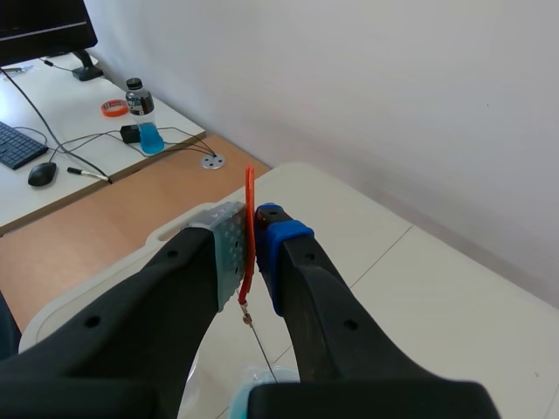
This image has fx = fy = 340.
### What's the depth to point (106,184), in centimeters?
96 cm.

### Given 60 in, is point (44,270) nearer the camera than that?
Yep.

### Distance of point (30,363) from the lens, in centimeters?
5 cm.

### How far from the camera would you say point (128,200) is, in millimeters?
912 mm.

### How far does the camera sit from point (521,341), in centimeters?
44 cm.

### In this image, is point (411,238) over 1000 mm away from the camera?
Nope.

